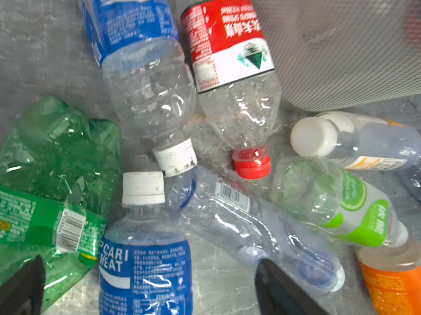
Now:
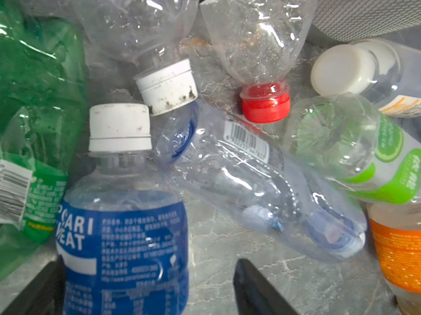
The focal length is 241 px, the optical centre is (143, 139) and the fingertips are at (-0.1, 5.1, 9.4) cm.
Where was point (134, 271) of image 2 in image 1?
[155, 287]
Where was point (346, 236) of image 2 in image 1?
[323, 273]
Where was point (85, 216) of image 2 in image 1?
[122, 248]
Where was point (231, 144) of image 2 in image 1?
[220, 199]
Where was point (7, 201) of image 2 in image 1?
[68, 237]
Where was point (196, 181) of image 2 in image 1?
[197, 225]
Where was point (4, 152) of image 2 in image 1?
[69, 204]
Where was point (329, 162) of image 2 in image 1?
[305, 210]
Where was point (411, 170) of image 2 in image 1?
[377, 217]
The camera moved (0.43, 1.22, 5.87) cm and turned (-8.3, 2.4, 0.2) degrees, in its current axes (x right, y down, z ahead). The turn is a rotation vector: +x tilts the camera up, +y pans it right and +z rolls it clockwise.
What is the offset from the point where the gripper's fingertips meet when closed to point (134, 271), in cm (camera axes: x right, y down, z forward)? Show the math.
Same point in image 1: (155, 287)
Lens distortion: small, but non-square pixels can throw off triangulation
Depth ≈ 9.4 cm
Right of the camera ≈ -0.4 cm
Down from the camera ≈ 4.8 cm
From the fingertips = (right, down, depth) - fingertips = (-0.4, 4.8, 9.4) - (-0.1, 5.1, 9.4) = (-0.3, -0.3, 0.0) cm
If I closed now, would that point be between the fingertips? yes
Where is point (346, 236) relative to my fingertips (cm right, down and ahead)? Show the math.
Same point in image 1: (323, 273)
Lens distortion: small
Corrected for the turn = (323, 273) rotated by (8.3, -2.4, -0.2) degrees = (297, 227)
Shift in x = 297 - 346 = -49 px
Pixels from centre = 297 - 143 = 154 px
Depth = (focal length * move right - pixels from centre * move ahead) / shift = (241 * 0.43 - 154 * 5.87) / (-49) = (103.63 - 903.98) / (-49) = -800.35 / (-49) = 16.3 cm
Right of the camera ≈ 13.8 cm
Down from the camera ≈ 6.2 cm
From the fingertips = (right, down, depth) - fingertips = (13.8, 6.2, 16.3) - (-0.1, 5.1, 9.4) = (13.9, 1.1, 6.9) cm
If I closed now, would that point be between the fingertips? no
